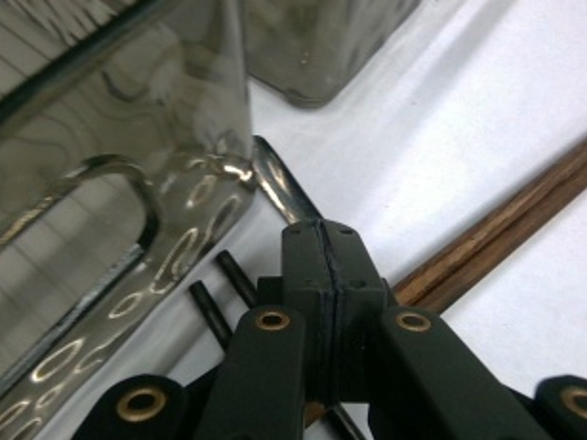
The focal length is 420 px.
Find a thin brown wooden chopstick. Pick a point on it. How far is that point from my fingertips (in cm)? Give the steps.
Where the fingertips would meet: at (315, 255), depth ~ 11.4 cm
Thin brown wooden chopstick: at (441, 280), depth ~ 11.8 cm
Ahead = object depth - fingertip depth = 11.8 - 11.4 = 0.4 cm
Right of the fingertips ~ 3.6 cm
Down from the fingertips ~ 0.7 cm
Total distance = sqrt(ahead**2 + right**2 + down**2) = sqrt(0.4**2 + 3.6**2 + 0.7**2) = 3.7 cm
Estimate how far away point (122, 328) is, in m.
0.103
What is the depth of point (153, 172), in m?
0.073
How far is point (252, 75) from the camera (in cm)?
14.4
